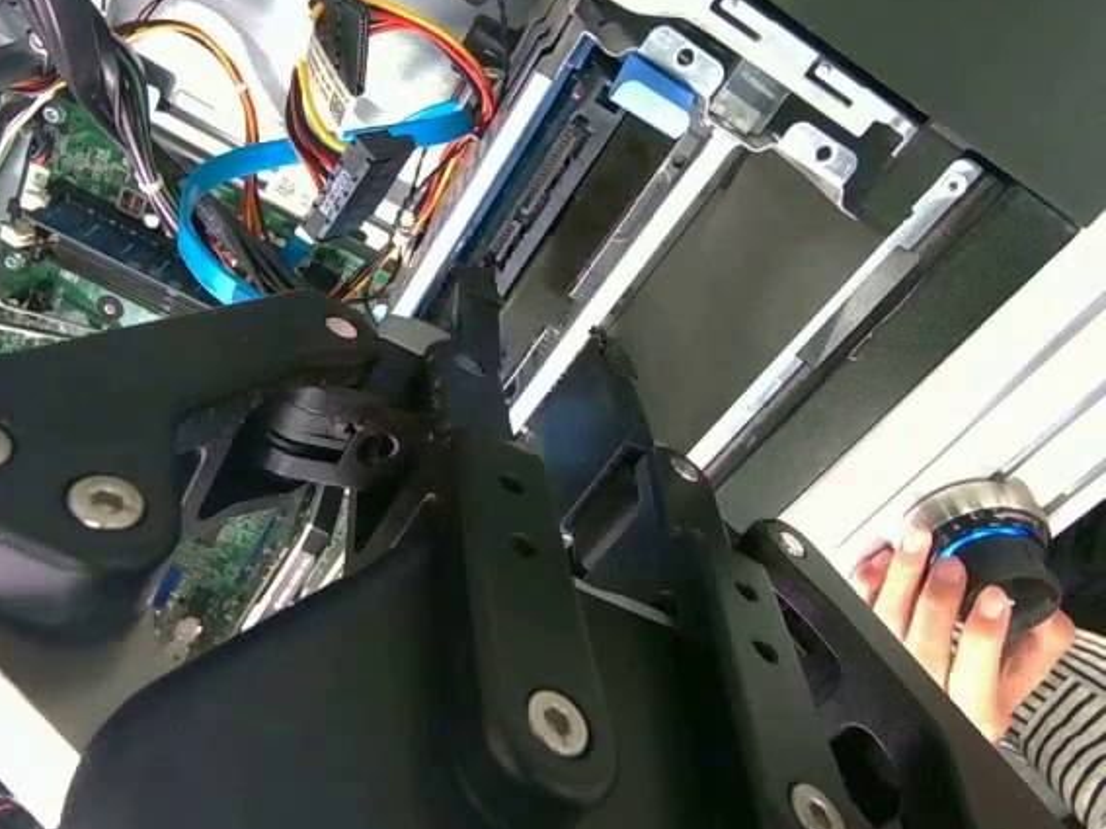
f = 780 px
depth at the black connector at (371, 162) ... 14 cm
